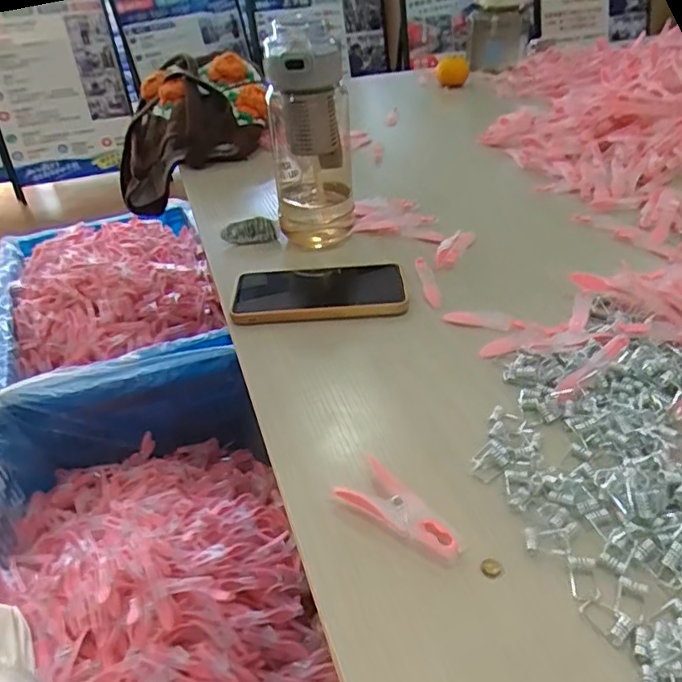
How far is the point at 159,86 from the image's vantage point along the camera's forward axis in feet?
2.767

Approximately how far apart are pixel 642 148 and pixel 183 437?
865 mm

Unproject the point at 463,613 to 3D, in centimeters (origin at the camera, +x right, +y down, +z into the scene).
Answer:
(6.3, 13.9, 29.3)

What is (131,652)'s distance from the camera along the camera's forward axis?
24.36 inches

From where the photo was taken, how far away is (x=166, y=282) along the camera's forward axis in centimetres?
121.6

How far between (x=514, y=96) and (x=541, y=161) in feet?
1.264

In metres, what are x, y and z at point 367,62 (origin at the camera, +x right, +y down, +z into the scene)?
(0.119, -1.234, 2.538)

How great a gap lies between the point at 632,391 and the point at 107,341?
933 millimetres

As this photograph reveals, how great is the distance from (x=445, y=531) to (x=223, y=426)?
81.2 cm

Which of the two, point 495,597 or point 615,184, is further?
point 615,184

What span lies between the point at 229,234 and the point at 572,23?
2503 mm

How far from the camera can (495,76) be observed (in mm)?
1126

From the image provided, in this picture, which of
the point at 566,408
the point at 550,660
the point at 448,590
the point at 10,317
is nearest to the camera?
the point at 550,660

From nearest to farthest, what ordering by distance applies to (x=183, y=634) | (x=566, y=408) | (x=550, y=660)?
(x=550, y=660) → (x=566, y=408) → (x=183, y=634)

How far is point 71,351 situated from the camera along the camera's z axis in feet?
3.570

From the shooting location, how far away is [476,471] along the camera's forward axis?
1.176ft

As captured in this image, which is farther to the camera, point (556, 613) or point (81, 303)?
point (81, 303)

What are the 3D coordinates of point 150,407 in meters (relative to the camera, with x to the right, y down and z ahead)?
(-0.333, 0.116, 1.003)

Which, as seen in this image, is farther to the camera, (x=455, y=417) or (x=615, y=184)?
(x=615, y=184)

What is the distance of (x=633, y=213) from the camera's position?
2.007 ft

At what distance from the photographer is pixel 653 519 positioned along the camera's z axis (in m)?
0.316

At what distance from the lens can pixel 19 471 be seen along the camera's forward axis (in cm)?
95.7

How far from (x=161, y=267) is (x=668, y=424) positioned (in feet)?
3.420
